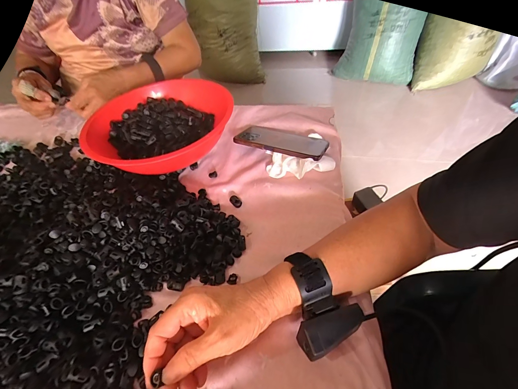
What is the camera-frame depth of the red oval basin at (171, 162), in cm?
47.9
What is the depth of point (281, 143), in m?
0.481
